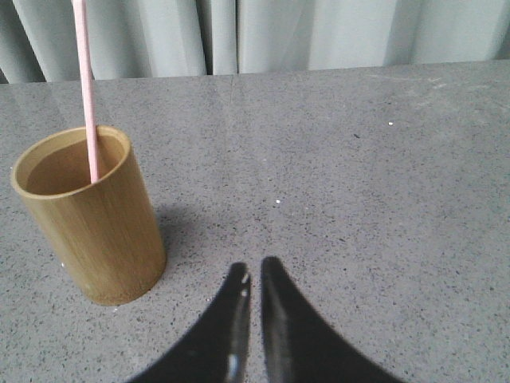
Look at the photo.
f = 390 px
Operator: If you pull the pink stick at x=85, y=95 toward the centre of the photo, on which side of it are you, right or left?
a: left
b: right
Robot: b
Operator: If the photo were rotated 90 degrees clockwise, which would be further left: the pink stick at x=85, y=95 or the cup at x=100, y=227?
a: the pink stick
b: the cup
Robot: b
